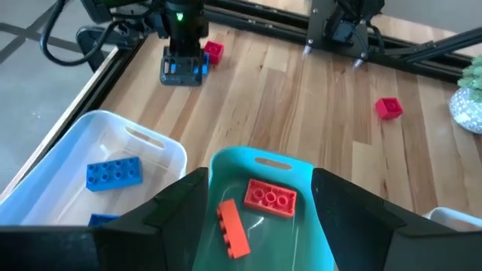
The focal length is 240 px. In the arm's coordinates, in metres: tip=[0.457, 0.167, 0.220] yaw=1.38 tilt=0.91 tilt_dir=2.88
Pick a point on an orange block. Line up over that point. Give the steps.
Orange block: at (234, 227)
Going straight down, the gripper lands at: (239, 245)
Offset right in the image ≈ -0.006 m
Offset up in the image ≈ 0.018 m
Image right, in the arm's axes = (cos(yaw), sin(yaw)) = (cos(1.38), sin(1.38)) = (0.190, 0.982)
Image up, in the arm's axes = (-sin(yaw), cos(yaw)) = (-0.982, 0.190)
Move = offset right × image right + offset up × image up = -0.006 × (0.190, 0.982) + 0.018 × (-0.982, 0.190) = (-0.019, -0.002) m
Goal = tip + move = (0.457, 0.167) + (-0.019, -0.002) = (0.438, 0.165) m
Length of the move = √((-0.019)² + (-0.002)²) = 0.019 m
Lined up already (within 0.02 m)? 0.019 < 0.02, so yes
